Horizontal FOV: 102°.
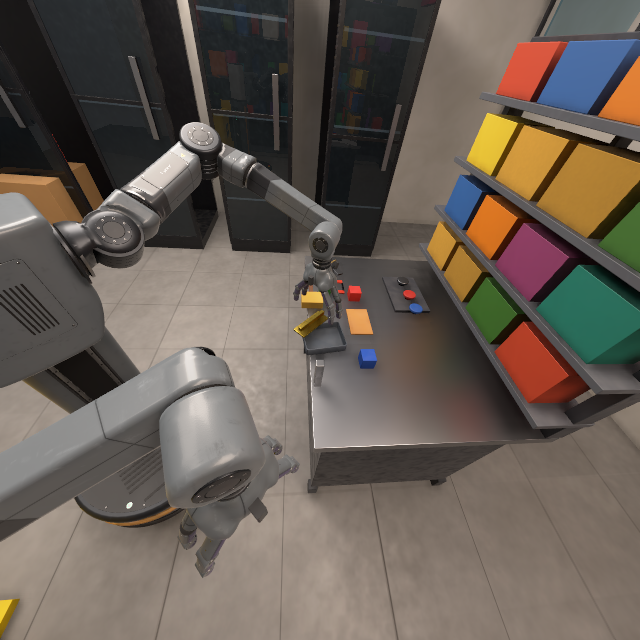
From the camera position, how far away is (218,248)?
271.7 centimetres

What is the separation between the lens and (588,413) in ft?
2.202

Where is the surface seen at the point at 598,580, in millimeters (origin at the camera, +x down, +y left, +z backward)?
(1180, -1261, -1160)

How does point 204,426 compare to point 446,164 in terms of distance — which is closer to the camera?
point 204,426

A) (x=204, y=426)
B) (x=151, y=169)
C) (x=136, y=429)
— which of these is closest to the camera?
(x=204, y=426)

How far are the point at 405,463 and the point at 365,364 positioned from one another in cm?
49.4

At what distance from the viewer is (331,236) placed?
706 mm

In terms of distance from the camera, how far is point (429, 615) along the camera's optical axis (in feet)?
3.406

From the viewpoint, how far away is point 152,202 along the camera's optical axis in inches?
23.85

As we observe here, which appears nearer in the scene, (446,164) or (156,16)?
(156,16)

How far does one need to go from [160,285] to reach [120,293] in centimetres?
29.7

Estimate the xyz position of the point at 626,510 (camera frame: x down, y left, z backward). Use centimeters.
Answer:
(101.5, -163.4, -136.5)

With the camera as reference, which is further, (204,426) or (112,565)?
(112,565)

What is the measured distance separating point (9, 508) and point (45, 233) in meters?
0.464

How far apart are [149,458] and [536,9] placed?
435.3 centimetres

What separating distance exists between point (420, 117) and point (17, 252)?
344.6 centimetres

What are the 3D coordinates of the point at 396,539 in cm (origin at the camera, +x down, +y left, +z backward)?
(102.3, -35.7, -119.4)

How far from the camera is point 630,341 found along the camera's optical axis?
1.760 ft

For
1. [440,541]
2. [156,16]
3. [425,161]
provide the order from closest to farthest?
[440,541] → [156,16] → [425,161]

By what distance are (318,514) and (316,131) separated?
332.7 centimetres

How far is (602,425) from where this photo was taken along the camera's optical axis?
169.9cm

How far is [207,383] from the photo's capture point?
0.243 m

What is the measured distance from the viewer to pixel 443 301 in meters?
1.201
